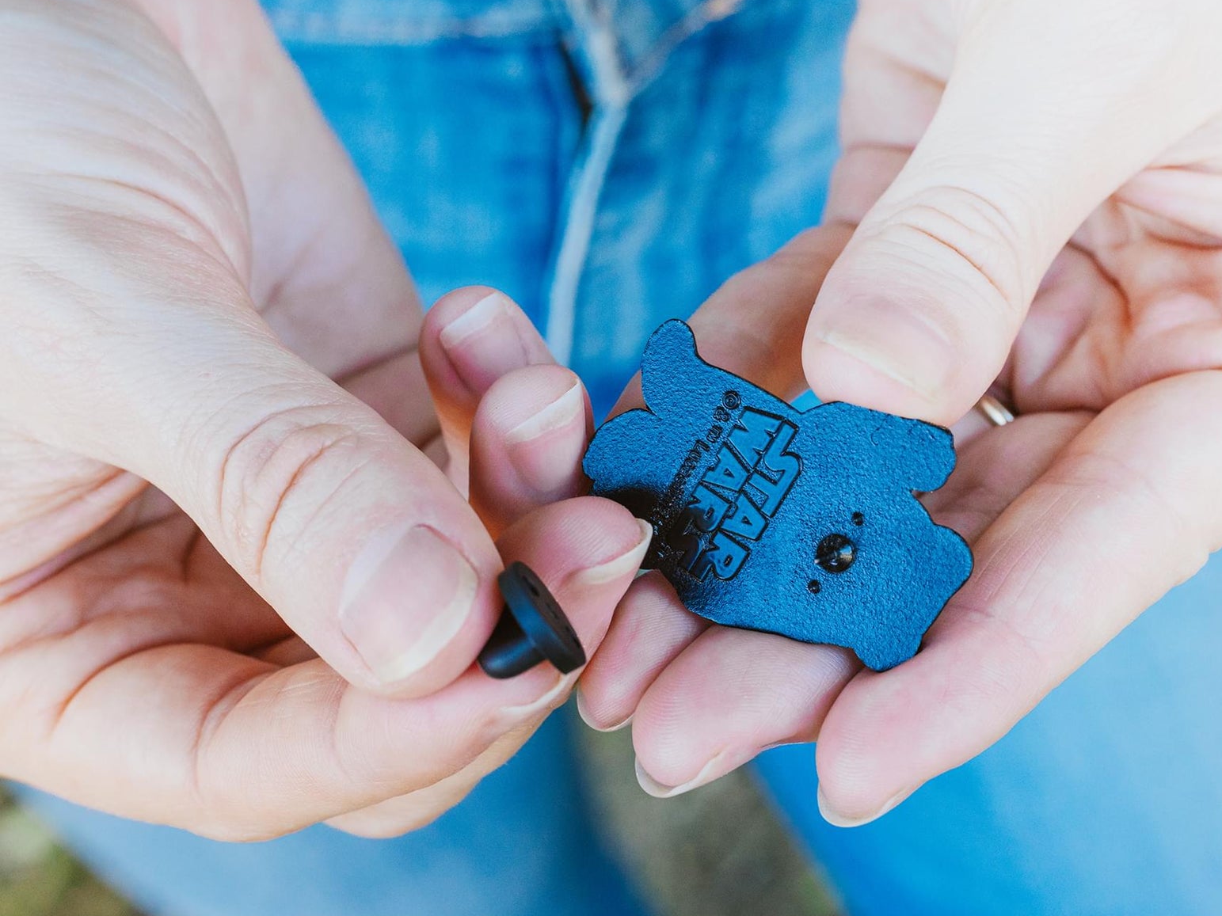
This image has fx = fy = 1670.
The distance from the camera to the black rubber pin back comes out to 14.3 centimeters.
Measured from the camera, the blue enamel pin is 17.7 centimeters away.
In the real scene, the blue enamel pin at pixel (784, 506) and the black rubber pin back at pixel (529, 629) are separated by 4.3 centimeters, point to point.
The real-world distance between pixel (167, 313) and pixel (252, 762) is approximately 4.4 centimeters.
The distance from the camera to pixel (588, 562) comes out to 15.4 centimeters.
Pixel (167, 313) lies at roughly 15.5 centimeters from the camera.
